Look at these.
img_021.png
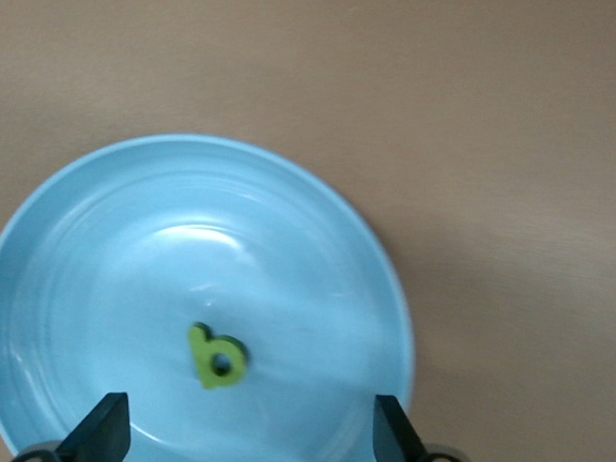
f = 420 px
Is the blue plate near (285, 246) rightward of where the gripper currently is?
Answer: Yes
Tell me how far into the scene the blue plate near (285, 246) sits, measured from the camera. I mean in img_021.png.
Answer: Approximately 19.0cm
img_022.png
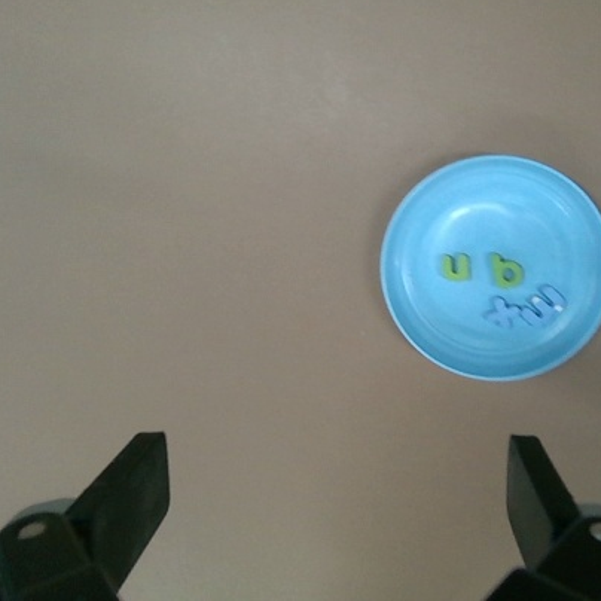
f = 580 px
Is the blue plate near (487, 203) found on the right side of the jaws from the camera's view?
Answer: Yes
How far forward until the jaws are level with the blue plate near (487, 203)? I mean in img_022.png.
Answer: Approximately 35.7cm
